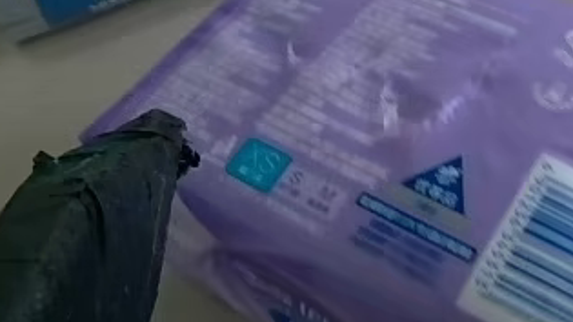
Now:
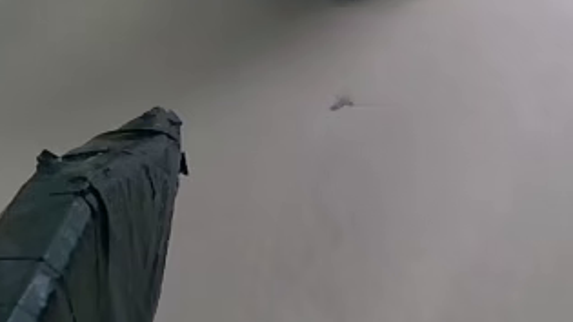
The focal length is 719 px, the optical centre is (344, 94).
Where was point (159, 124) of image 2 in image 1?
on the gripper
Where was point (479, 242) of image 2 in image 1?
out of view
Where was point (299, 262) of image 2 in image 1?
out of view
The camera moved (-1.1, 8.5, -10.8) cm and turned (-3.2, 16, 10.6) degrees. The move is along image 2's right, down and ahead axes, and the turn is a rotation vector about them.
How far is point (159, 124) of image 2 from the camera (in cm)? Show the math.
In image 1: it moves with the camera, so can't triangulate
Depth by eye: about 9.9 cm
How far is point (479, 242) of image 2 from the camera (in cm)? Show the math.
In image 1: out of view, so can't triangulate
Depth by eye: about 19.9 cm
